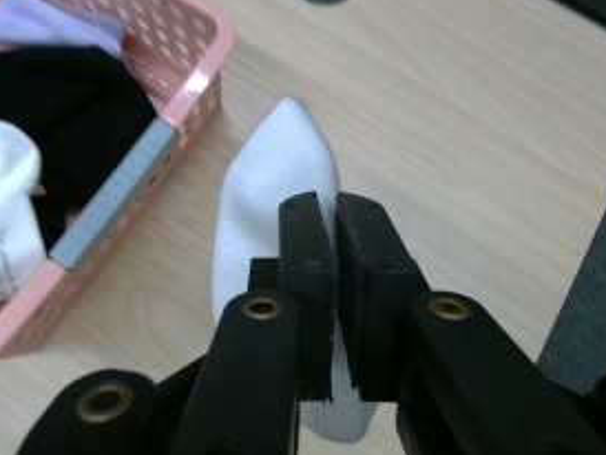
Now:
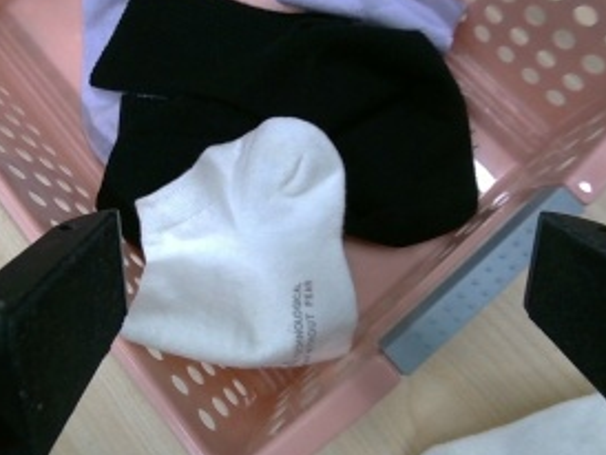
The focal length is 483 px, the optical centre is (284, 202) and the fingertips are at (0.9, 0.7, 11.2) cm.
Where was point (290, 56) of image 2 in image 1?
out of view
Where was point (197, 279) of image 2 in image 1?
out of view
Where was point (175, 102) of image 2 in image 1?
out of view
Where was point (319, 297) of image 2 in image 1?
[10, 237]
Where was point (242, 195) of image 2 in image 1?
out of view
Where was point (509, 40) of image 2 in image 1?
[161, 41]
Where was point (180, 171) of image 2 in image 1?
out of view
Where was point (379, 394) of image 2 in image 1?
[50, 284]
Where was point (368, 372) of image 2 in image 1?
[41, 273]
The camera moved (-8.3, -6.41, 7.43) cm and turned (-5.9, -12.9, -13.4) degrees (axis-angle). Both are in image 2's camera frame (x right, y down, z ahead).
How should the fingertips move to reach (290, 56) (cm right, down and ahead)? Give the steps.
Same point in image 1: out of view, so can't triangulate
Estimated depth ≈ 22.4 cm
Right of the camera = (x - centre x) × depth / focal length = (290 - 284) × 22.4 / 483 = 0.3 cm
Down from the camera = (y - centre y) × depth / focal length = (56 - 202) × 22.4 / 483 = -6.8 cm
Offset = (right, down, depth) - fingertips = (0.3, -6.8, 22.4) - (0.9, 0.7, 11.2) = (-0.6, -7.5, 11.2) cm
If I closed now, would that point be between the fingertips? no
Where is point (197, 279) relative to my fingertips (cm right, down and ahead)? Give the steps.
Same point in image 1: out of view, so can't triangulate
Estimated depth ≈ 17.9 cm
Right of the camera = (x - centre x) × depth / focal length = (197 - 284) × 17.9 / 483 = -3.2 cm
Down from the camera = (y - centre y) × depth / focal length = (279 - 202) × 17.9 / 483 = 2.9 cm
Offset = (right, down, depth) - fingertips = (-3.2, 2.9, 17.9) - (0.9, 0.7, 11.2) = (-4.1, 2.2, 6.7) cm
If I closed now, would that point be between the fingertips? no
